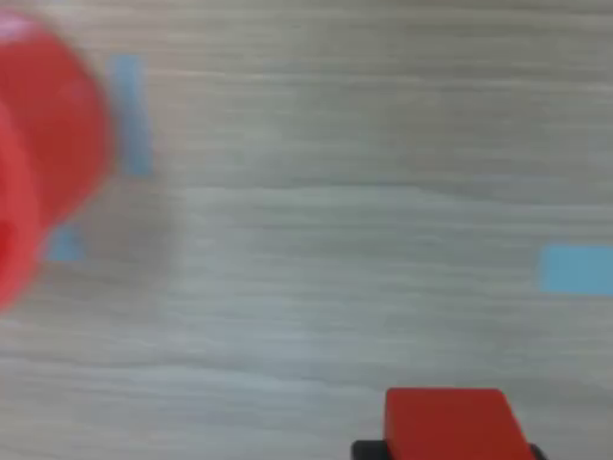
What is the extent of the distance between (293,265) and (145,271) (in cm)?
5.8

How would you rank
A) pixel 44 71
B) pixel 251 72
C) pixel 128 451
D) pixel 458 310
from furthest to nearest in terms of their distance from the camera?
pixel 128 451 > pixel 458 310 > pixel 251 72 > pixel 44 71

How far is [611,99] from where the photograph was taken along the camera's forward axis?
0.232m

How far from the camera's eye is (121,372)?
0.302 meters

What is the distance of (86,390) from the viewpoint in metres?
0.307

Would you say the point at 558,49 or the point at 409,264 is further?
the point at 409,264

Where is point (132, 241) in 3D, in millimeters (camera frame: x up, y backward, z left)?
(-5, -277, 66)

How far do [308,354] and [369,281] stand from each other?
40mm

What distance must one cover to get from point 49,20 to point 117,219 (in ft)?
0.240

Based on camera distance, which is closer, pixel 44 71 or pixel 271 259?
pixel 44 71

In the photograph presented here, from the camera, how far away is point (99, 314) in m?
0.292

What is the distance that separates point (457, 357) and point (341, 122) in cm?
10.0

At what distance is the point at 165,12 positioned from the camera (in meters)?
0.241

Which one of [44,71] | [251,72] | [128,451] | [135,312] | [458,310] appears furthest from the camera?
[128,451]

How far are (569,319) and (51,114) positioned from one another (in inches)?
7.37

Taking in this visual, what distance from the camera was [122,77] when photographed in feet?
0.826

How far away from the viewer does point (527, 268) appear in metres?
0.259

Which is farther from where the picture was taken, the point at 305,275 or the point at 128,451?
the point at 128,451

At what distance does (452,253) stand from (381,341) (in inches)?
1.77

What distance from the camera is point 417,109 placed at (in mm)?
242

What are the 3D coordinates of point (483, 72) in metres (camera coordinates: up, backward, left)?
(0.050, -0.234, -0.056)

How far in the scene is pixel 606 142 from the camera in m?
0.238

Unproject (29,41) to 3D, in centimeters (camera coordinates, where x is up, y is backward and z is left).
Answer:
(5.8, -22.8, 8.6)
